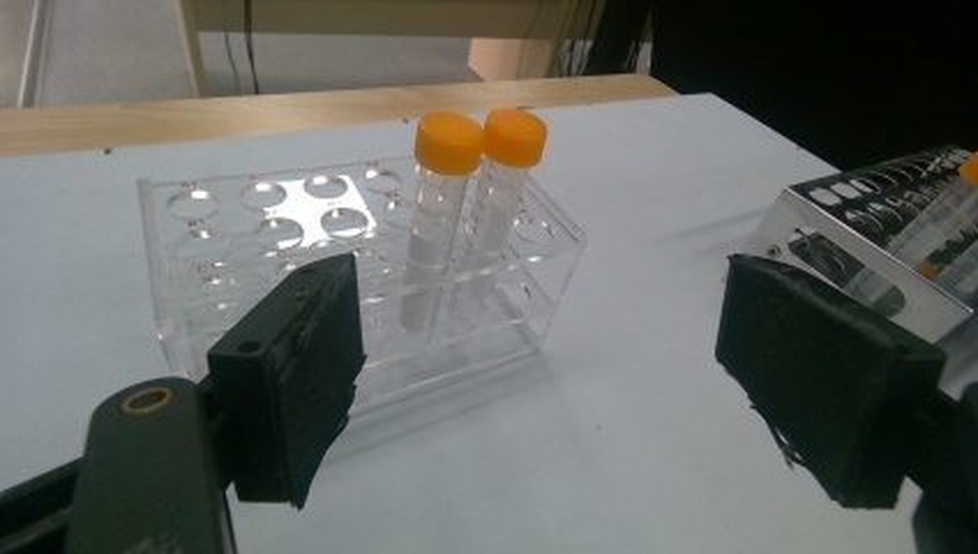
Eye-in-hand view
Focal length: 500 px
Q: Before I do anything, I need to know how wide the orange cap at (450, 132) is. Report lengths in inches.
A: 0.8 inches.
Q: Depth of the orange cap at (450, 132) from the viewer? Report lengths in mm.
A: 150 millimetres.
